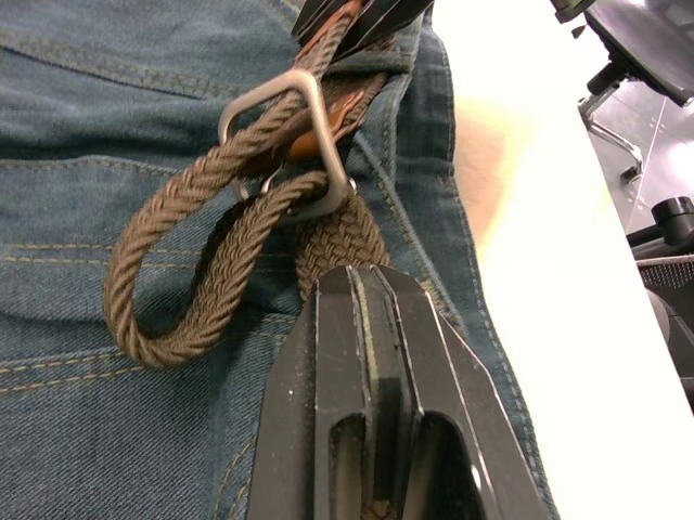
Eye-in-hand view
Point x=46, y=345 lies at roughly 119 millimeters from the camera.
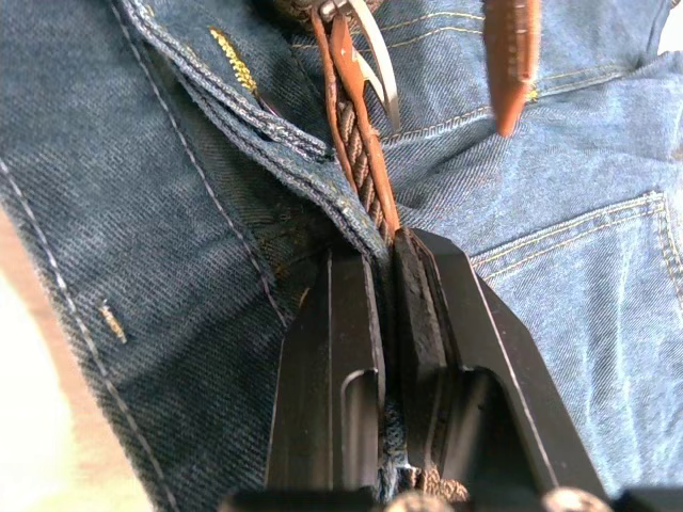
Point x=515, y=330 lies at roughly 65 millimeters from the camera.
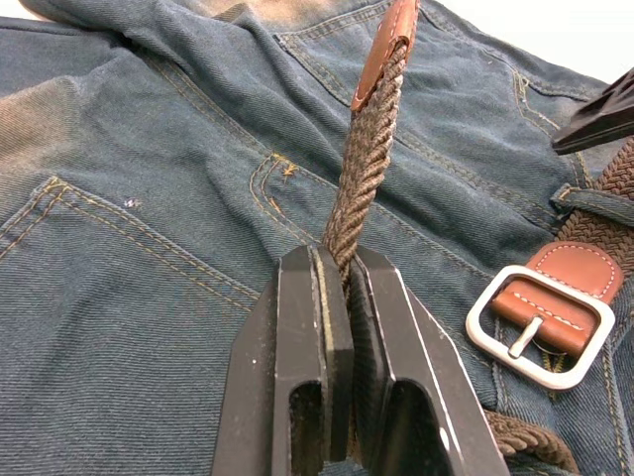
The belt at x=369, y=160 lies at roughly 85 millimeters from the camera.
